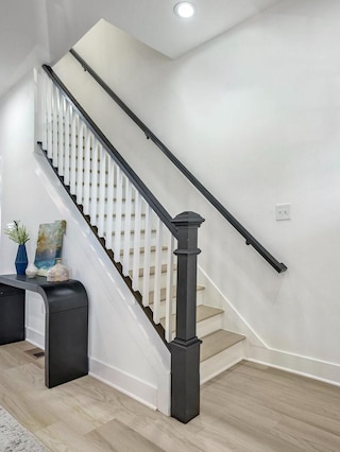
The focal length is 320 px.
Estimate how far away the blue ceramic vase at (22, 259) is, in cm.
316.0
